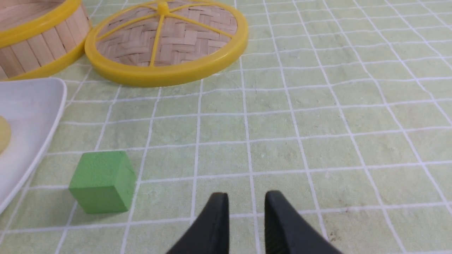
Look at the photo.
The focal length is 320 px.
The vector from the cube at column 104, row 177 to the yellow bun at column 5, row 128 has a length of 14.2 cm.
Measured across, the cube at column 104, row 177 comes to 5.0 cm.
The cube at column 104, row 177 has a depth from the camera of 23.6 cm.
